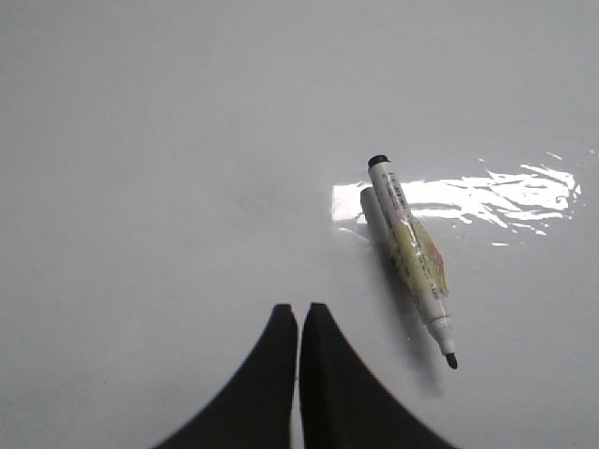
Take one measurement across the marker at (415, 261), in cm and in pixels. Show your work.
Physical size: about 2.7 cm
Edge pixels: (397, 272), (437, 250)
Apparent size = sqrt((437 - 397)^2 + (272 - 250)^2) = 46 px
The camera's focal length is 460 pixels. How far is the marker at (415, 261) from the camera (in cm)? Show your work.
Distance from the camera = focal length * physical size / apparent size = 460 * 2.7 / 46 = 27.0 cm
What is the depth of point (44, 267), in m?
0.281
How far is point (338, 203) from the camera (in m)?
0.306
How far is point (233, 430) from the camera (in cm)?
6.4
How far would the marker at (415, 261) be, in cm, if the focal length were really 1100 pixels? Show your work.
Distance from the camera = focal length * physical size / apparent size = 1100 * 2.7 / 46 = 64.6 cm
